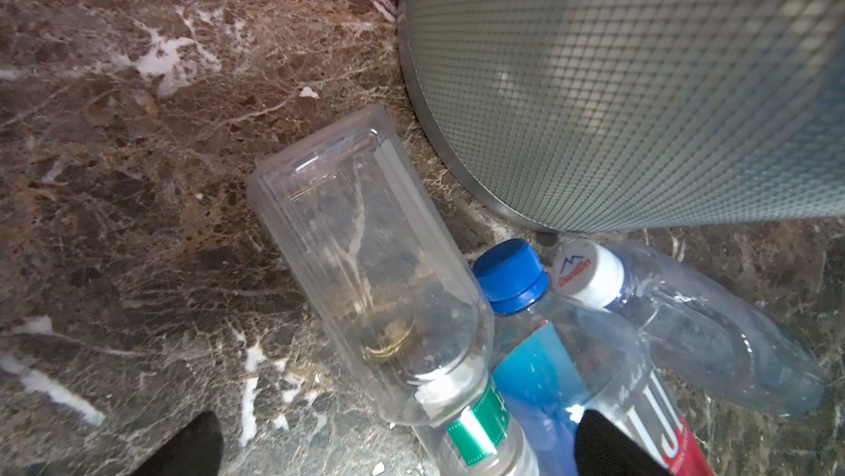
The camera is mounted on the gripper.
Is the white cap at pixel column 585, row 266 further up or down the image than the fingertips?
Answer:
up
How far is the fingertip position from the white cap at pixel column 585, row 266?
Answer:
13.6 cm
